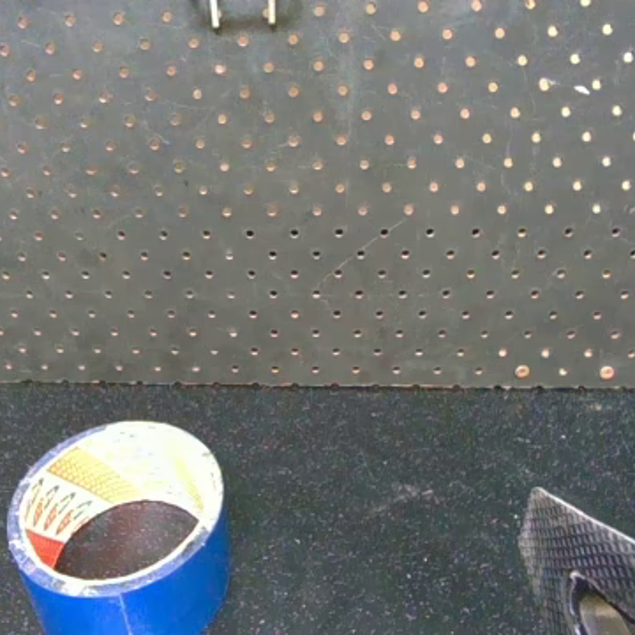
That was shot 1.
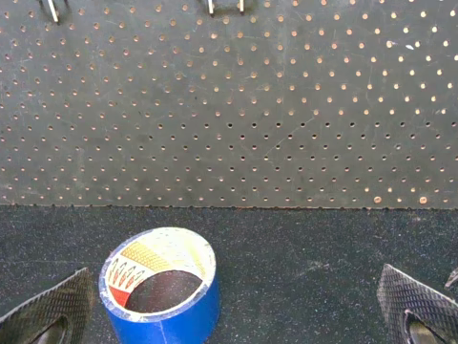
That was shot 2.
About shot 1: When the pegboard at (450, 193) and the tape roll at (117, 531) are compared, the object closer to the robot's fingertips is the tape roll.
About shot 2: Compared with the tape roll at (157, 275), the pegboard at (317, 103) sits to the right in the photo.
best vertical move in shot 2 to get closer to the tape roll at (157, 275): down
